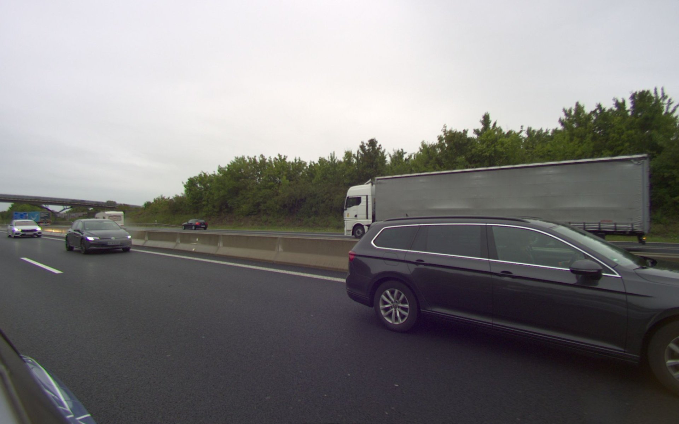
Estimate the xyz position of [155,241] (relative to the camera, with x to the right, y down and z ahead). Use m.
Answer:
(-8.76, 1.44, 17.30)

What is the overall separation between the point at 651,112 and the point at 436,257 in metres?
34.7

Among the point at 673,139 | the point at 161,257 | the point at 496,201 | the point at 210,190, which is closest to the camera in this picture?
the point at 161,257

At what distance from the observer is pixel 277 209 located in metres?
48.2

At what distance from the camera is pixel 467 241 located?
4.99 meters

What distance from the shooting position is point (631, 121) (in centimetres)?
2808

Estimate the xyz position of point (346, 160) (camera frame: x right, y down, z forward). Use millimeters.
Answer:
(1522, -6153, 44132)

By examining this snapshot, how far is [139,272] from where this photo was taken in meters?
9.74

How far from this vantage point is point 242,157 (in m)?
58.2

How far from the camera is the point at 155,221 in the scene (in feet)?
237

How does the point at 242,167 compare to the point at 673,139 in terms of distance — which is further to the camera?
the point at 242,167

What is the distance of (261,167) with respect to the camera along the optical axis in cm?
5510

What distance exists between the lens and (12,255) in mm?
15172

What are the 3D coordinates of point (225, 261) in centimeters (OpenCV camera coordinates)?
(-370, 168, 1197)

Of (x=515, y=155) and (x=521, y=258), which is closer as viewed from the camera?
(x=521, y=258)

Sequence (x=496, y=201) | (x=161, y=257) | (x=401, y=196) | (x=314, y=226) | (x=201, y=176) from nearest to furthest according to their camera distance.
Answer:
(x=161, y=257) → (x=496, y=201) → (x=401, y=196) → (x=314, y=226) → (x=201, y=176)

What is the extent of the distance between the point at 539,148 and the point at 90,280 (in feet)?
111

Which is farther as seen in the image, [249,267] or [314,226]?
[314,226]

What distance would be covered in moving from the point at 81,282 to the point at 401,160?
41305 millimetres

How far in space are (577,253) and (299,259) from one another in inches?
290

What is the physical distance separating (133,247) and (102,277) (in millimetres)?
10459

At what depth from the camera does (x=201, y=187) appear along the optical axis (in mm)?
65393

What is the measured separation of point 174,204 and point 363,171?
149ft
